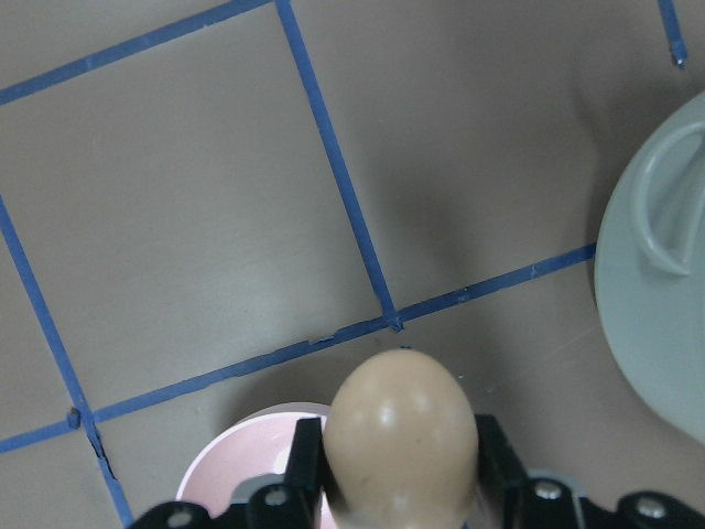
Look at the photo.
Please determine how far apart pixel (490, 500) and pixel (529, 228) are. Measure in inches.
About 10.2 in.
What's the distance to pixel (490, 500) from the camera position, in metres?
About 0.133 m from the camera.
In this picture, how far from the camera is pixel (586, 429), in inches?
Approximately 14.8 in.
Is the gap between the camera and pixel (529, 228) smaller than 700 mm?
yes
